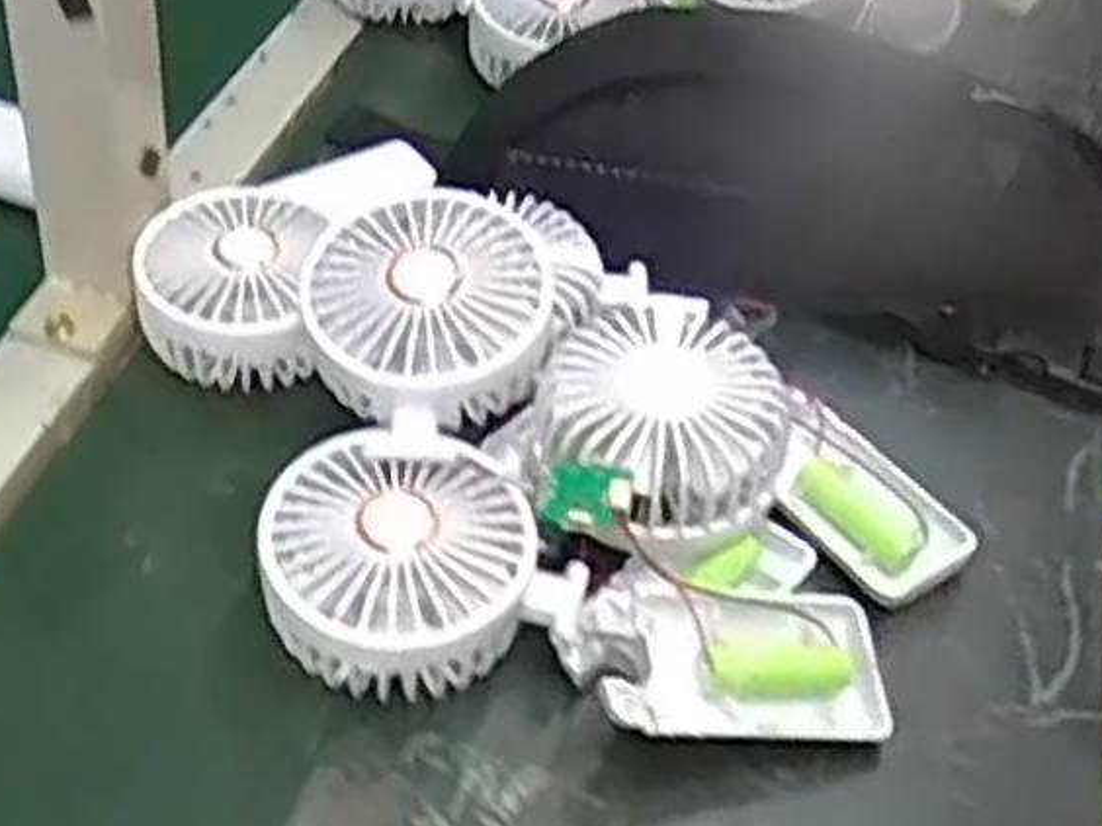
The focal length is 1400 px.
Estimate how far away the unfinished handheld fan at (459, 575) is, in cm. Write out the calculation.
Opposite edges: (255, 542), (869, 623)
Physical size ≈ 20.1 cm
Size in pixels = √((869 − 255)² + (623 − 542)²) = 619 px
Distance from the camera = focal length × physical size / size in pixels = 1400 × 20.1 / 619 = 45.5 cm
